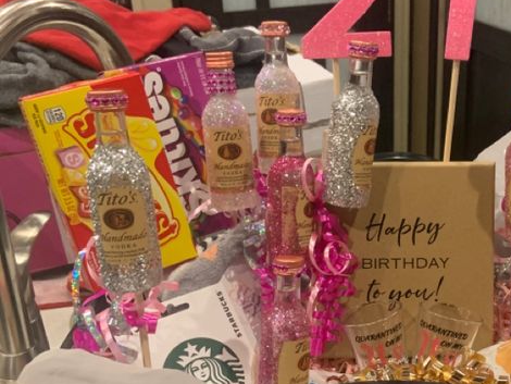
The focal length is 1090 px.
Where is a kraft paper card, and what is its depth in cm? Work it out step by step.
Pixel: (426, 243)
Endpoints: (407, 351), (450, 162)
Apparent size = √((450 − 407)² + (351 − 162)²) = 194 px
True size ≈ 13.4 cm
Depth = focal length × true size ÷ apparent size = 1090 × 13.4 ÷ 194 = 75.3 cm
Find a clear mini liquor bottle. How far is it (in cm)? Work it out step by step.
Pixel: (121, 201)
Endpoints: (106, 93), (134, 290)
Apparent size = √((134 − 106)² + (290 − 93)²) = 199 px
True size ≈ 11.4 cm
Depth = focal length × true size ÷ apparent size = 1090 × 11.4 ÷ 199 = 62.4 cm
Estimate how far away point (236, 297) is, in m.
0.722
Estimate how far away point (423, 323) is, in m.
0.756
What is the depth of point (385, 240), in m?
0.756
